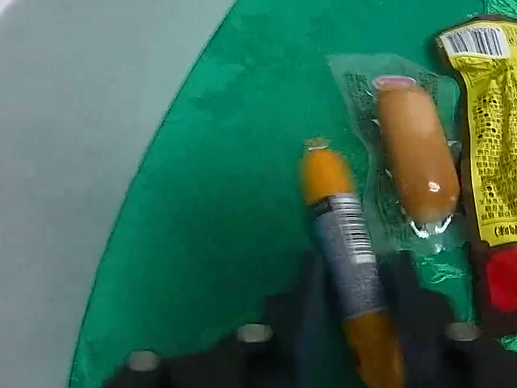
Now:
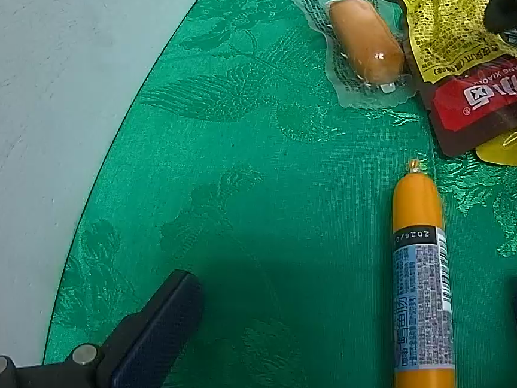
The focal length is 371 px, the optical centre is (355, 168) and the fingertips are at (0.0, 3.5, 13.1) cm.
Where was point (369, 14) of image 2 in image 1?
[428, 122]
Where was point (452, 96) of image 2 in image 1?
[510, 269]
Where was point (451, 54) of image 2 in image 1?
out of view
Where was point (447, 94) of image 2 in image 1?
[505, 265]
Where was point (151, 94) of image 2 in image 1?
[153, 177]
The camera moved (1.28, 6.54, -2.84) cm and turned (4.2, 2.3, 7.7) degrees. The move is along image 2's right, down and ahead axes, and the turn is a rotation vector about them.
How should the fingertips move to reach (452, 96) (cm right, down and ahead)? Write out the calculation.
Same point in image 1: (510, 269)
Lens distortion: significant, but it mostly cancels in the depth
Corrected for the turn = (510, 269) rotated by (-4.2, -2.3, -7.7) degrees = (510, 276)
Parallax in y = 276 - 96 = 180 px
Pixels from centre = 276 - 168 = 108 px
Depth = (focal length · move down - pixels from centre · move ahead) / parallax = (371 · 6.54 - 108 · (-2.84)) / 180 = (2426.34 - (-306.72)) / 180 = 2733.06 / 180 = 15.2 cm
Right of the camera ≈ 4.1 cm
Down from the camera ≈ -3.1 cm
From the fingertips = (right, down, depth) - fingertips = (4.1, -3.1, 15.2) - (0.0, 3.5, 13.1) = (4.1, -6.6, 2.1) cm
Is that point where the fingertips would close? no
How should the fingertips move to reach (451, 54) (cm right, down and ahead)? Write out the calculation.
Same point in image 1: out of view, so can't triangulate
Depth by eye ≈ 15.9 cm
Right of the camera ≈ 4.4 cm
Down from the camera ≈ -5.2 cm
From the fingertips = (right, down, depth) - fingertips = (4.4, -5.2, 15.9) - (0.0, 3.5, 13.1) = (4.4, -8.7, 2.8) cm
Is that point where the fingertips would close? no
